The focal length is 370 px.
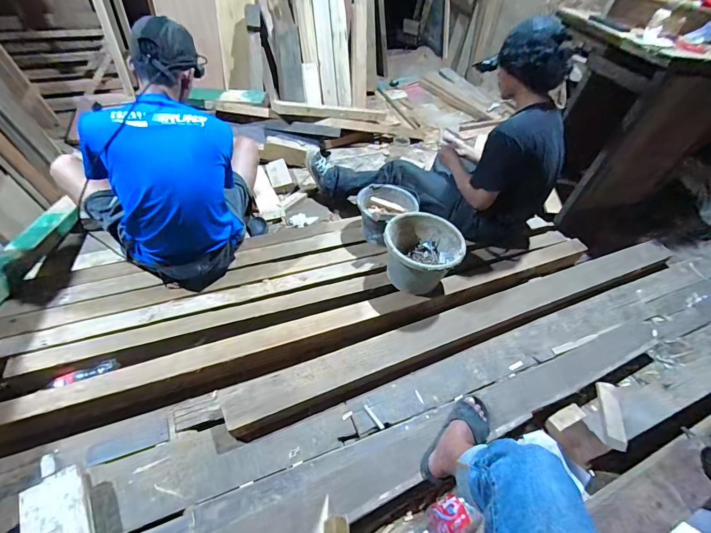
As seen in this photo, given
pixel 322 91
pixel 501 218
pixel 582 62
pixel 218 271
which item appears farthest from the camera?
pixel 322 91

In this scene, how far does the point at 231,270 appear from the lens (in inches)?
52.78

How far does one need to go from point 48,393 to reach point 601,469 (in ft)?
5.02

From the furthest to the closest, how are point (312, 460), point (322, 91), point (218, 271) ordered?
point (322, 91) > point (218, 271) > point (312, 460)

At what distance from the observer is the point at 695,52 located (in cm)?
143.6

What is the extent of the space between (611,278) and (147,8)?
285.9 centimetres

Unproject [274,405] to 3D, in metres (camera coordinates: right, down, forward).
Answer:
(-0.232, 0.399, 1.053)

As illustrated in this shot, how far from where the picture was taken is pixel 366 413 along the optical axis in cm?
112.7

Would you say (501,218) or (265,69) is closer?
(501,218)

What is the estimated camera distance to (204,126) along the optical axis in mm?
1041

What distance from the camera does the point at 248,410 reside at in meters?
1.02

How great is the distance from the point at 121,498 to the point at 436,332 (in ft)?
3.27

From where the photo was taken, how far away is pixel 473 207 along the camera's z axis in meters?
1.45

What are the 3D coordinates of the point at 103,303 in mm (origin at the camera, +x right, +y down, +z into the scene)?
(-781, 115, 1135)

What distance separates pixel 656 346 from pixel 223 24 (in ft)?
8.93

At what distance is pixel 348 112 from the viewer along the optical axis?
6.599 ft

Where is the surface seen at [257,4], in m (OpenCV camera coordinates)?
(-0.568, -1.525, 2.134)

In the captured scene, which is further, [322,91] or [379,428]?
[322,91]

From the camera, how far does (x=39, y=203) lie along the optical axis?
4.800ft

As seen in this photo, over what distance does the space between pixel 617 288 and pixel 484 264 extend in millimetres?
678

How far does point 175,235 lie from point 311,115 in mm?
1159

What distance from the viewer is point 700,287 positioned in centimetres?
171.4
